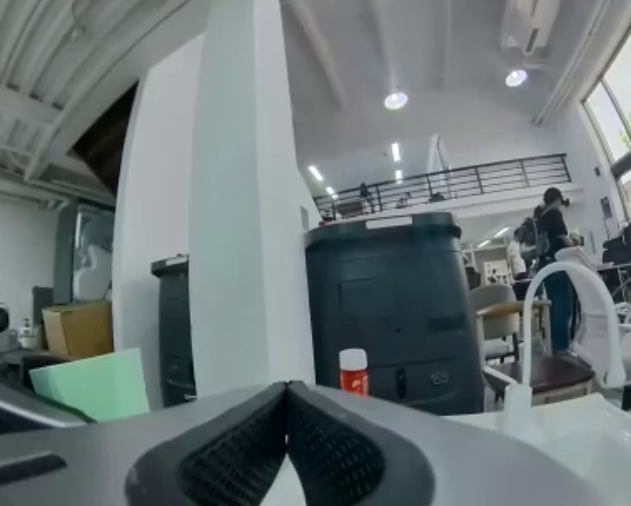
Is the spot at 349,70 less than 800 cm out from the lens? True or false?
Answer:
True.
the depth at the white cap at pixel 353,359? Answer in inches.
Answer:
The white cap at pixel 353,359 sits about 20 in away.
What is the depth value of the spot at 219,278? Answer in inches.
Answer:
Roughly 20 in.
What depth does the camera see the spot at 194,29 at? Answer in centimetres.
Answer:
Its depth is about 106 cm.
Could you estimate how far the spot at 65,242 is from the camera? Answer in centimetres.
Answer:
Maybe 142 cm.
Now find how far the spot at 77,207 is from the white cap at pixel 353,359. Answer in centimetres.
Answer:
Roughly 218 cm in a straight line.
